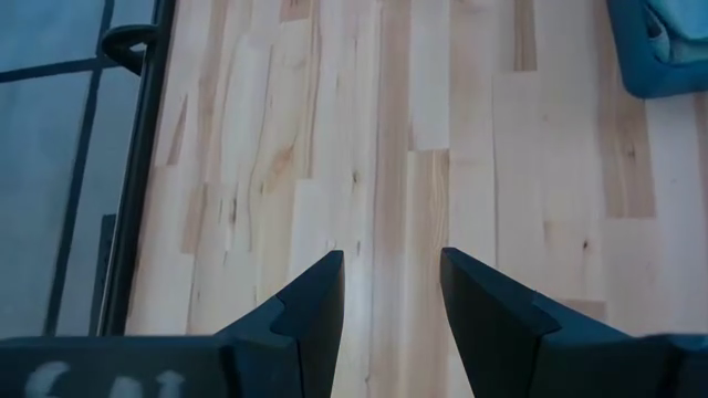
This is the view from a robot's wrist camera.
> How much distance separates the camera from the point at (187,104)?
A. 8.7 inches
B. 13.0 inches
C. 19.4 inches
C
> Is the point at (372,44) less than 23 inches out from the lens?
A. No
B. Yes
B
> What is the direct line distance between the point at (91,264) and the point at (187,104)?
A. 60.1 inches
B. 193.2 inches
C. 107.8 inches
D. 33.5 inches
A
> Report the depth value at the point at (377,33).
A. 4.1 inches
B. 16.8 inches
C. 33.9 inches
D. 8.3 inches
B
